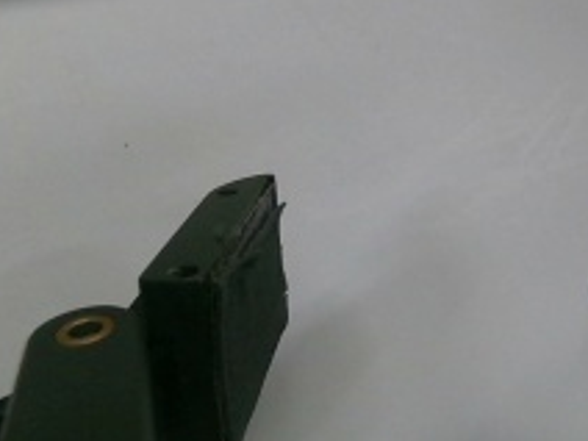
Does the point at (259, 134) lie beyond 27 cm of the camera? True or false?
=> False.
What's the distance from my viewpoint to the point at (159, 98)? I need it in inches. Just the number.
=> 6.4
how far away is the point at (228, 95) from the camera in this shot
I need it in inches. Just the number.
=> 6.6
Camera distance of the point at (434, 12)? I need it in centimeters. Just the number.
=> 20.9
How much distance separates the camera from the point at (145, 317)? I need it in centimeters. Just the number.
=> 7.9
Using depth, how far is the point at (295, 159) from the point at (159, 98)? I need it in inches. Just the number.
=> 1.5
